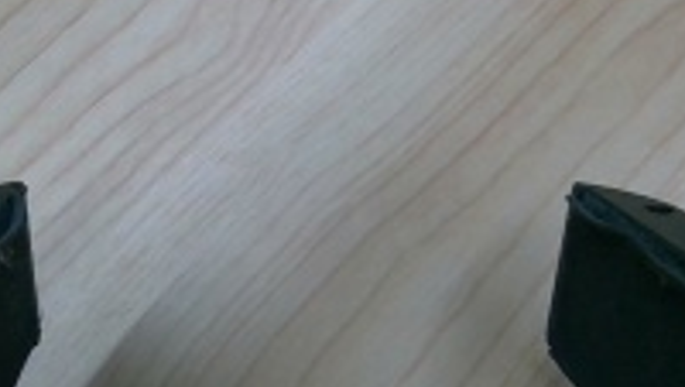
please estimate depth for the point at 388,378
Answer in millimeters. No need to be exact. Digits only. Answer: 108
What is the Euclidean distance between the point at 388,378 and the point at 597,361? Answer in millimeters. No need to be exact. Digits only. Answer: 30
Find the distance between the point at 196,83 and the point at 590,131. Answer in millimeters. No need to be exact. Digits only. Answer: 66
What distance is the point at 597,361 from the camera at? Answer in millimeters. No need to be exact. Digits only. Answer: 90
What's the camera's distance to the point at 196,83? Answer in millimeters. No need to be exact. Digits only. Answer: 130
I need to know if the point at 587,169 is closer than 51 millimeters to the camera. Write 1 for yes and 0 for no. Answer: 0
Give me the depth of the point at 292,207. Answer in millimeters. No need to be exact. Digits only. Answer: 120
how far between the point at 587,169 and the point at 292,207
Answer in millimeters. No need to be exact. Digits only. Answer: 47
